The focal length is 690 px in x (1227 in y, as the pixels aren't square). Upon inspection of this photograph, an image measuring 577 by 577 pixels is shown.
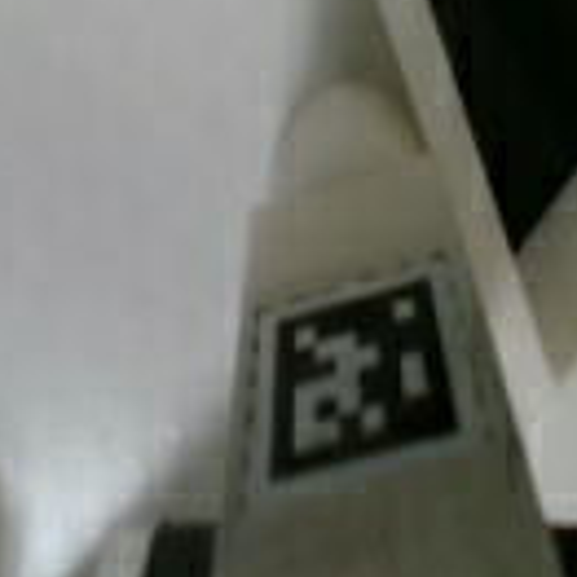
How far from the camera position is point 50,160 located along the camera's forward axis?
0.14 metres

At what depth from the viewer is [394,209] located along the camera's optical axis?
0.09 meters

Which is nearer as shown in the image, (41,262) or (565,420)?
(565,420)

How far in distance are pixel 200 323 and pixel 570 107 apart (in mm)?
77

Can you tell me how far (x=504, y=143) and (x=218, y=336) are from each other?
0.06 metres

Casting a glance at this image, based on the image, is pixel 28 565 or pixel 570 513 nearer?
pixel 570 513

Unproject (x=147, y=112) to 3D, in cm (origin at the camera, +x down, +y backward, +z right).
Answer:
(-1.9, -13.5, -2.7)

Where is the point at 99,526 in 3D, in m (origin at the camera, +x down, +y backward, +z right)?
(0.026, -0.143, -0.037)

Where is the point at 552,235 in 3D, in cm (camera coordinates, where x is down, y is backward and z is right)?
(-0.6, -13.0, 5.1)

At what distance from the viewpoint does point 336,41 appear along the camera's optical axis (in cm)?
12.6

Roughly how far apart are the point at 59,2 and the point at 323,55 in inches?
1.94

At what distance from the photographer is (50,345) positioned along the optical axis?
5.81 inches

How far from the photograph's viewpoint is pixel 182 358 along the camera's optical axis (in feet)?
0.47

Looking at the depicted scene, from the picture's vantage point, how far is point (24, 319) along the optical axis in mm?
147

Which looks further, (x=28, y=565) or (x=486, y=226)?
(x=28, y=565)

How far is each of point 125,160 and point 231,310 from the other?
0.03m

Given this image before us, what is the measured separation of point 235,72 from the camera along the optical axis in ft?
0.43

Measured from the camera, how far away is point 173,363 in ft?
0.47

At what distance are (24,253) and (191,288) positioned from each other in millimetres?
33

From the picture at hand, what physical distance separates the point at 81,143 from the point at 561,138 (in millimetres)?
93

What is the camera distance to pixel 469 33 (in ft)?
0.42
